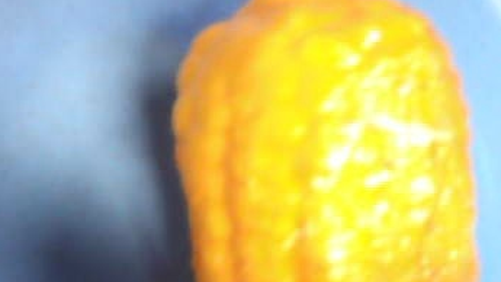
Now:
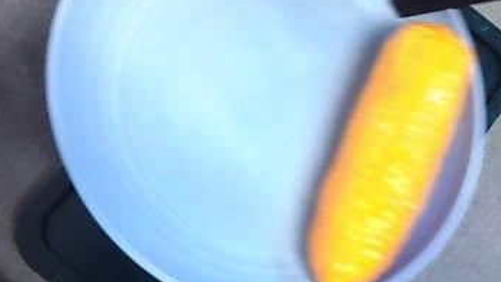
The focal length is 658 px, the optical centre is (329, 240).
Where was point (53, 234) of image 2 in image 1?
out of view
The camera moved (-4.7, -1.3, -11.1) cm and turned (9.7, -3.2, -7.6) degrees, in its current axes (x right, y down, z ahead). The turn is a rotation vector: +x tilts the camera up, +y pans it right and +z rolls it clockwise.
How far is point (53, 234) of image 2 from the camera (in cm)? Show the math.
In image 1: out of view, so can't triangulate
Depth ≈ 33.5 cm
